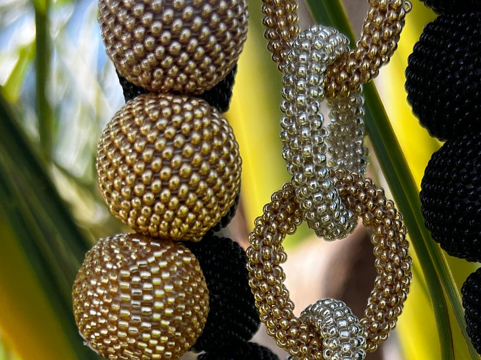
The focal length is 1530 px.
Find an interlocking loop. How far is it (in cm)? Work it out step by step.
Position in the image: (315, 134)
Edges: (312, 26), (330, 237)
Size in pixels = sqrt((330 - 312)**2 + (237 - 26)**2) = 212 px
Physical size ~ 3.5 cm
Depth = focal length * physical size / size in pixels = 1530 * 3.5 / 212 = 25.3 cm
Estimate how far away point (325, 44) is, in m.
0.249
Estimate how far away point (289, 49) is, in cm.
25.0
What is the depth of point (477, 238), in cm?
25.1
